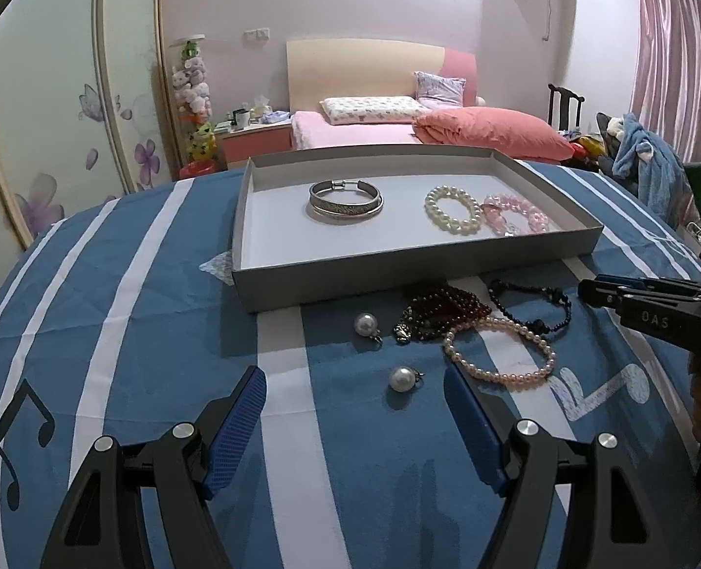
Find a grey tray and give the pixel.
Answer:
(405, 271)

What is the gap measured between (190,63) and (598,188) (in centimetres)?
212.9

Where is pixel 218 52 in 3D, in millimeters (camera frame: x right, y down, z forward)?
(-909, -1594, 1454)

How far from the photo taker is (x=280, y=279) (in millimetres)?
169

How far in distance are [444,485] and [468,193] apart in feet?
0.971

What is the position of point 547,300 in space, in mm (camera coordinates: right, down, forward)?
(147, 11, 192)

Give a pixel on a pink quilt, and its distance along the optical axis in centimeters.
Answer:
(493, 130), 106.6 centimeters

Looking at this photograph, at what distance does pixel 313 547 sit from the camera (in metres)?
0.088

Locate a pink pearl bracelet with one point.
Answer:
(501, 354)

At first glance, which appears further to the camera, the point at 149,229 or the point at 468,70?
the point at 468,70

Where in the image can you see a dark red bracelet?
[442,310]

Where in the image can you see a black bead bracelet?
(533, 305)

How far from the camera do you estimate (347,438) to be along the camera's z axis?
0.419 feet

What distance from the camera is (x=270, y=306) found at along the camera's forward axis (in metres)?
0.182

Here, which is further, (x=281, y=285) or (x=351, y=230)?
(x=351, y=230)

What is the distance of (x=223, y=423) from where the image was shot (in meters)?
0.072

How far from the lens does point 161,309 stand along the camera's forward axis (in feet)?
0.606

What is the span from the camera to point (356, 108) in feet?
5.287

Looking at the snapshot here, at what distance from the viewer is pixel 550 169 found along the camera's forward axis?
0.428 meters

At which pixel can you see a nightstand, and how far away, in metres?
(254, 139), 1.687 metres

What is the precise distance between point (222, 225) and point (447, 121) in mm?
1250

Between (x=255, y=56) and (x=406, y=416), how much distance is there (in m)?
2.274

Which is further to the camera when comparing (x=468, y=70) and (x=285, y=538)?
(x=468, y=70)
